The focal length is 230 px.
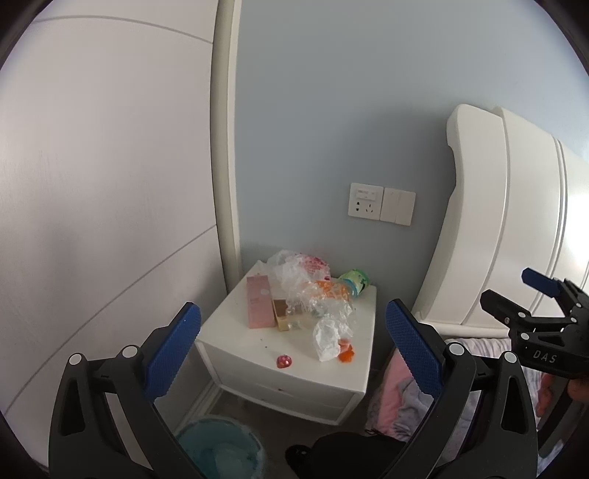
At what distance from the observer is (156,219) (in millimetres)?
432

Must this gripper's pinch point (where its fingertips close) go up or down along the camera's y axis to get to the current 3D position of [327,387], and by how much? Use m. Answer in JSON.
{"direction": "down", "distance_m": 0.241}

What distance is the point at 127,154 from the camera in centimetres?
32.2

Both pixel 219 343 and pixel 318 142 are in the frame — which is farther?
pixel 318 142

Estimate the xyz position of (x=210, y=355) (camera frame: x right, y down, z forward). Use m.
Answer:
(-0.193, 0.269, 0.470)

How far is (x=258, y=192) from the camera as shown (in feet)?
2.102

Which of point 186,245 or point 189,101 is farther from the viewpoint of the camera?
point 186,245

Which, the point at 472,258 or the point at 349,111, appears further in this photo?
the point at 349,111

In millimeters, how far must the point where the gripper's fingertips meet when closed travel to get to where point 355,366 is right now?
368

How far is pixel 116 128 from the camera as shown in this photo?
278 millimetres

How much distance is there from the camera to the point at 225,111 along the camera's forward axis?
52.6 centimetres

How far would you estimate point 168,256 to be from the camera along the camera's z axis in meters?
0.487

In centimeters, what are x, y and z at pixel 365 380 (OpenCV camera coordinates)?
(14.2, 26.9, 36.8)

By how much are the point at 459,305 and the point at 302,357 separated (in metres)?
0.372

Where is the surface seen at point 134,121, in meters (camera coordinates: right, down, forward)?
(-0.299, -0.226, 0.311)

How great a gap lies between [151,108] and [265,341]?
1.787ft

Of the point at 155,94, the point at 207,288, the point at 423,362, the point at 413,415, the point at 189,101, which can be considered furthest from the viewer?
the point at 207,288

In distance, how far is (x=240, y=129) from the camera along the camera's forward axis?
573 millimetres

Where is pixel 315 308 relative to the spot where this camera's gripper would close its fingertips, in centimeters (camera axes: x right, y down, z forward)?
(4.8, 10.4, 32.5)

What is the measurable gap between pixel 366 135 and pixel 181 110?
441 millimetres

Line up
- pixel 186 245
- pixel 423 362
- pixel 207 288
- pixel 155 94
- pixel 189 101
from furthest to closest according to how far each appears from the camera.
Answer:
1. pixel 207 288
2. pixel 186 245
3. pixel 189 101
4. pixel 155 94
5. pixel 423 362

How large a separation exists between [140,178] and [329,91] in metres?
0.465

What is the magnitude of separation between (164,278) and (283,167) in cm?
41.3

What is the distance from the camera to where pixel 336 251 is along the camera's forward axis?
0.642 metres

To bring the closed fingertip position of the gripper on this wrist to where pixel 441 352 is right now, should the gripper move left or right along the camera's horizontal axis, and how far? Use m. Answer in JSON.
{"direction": "right", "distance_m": 0.056}

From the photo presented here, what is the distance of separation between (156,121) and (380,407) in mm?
765

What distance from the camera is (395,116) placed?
0.440m
